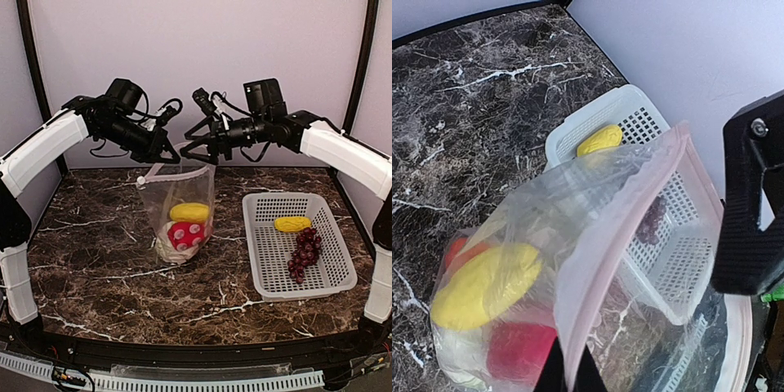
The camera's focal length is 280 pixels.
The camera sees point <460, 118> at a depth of 14.8 in.
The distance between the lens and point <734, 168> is 3.4 in.
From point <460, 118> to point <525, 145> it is 4.4 in.
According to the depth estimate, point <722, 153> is 27.0 in from the camera.
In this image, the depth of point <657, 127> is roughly 19.8 in.
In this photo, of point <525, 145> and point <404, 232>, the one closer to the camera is point <404, 232>.
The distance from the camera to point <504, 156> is 15.9 in.
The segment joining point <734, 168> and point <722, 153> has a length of 26.8 in.
